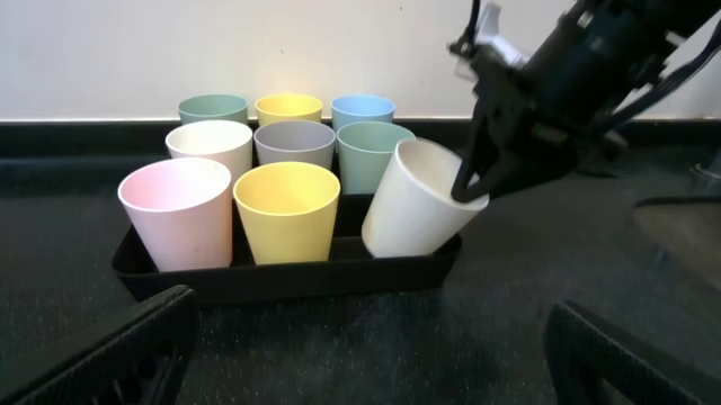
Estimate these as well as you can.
> How much left-right adjustment before the fingers are lined up with the tray seen at (282, 280), in cm? Count left as positive.
6.1
> I'd like the distance from the camera to the tray seen at (282, 280). (in cm)
26.8
